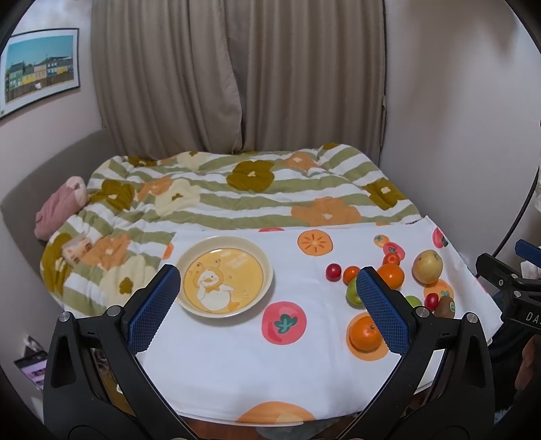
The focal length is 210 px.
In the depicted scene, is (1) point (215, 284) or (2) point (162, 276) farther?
(1) point (215, 284)

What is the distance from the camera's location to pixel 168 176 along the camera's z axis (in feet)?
3.644

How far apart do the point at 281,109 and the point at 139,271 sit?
4.065ft

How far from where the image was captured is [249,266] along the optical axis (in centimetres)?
40.8

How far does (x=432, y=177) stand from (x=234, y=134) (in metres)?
1.192

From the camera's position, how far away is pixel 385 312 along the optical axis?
74mm

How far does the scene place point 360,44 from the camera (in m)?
0.964

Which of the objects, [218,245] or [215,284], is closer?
[215,284]

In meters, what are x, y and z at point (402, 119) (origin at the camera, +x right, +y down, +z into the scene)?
(0.855, -0.565, 1.048)

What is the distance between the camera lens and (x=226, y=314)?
29.2 centimetres

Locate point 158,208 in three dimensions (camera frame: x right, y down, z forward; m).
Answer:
(-0.536, 0.004, 0.909)

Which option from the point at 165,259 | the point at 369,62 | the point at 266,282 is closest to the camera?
the point at 266,282

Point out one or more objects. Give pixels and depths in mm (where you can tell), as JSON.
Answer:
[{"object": "pink pillow", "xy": [59, 211]}, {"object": "striped flower quilt", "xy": [236, 193], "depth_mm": 990}]

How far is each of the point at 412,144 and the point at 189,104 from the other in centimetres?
145.2

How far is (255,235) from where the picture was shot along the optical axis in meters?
0.498

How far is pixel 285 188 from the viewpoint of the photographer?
37.86 inches

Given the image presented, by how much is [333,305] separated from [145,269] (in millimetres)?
637

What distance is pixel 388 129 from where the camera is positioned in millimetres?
1229
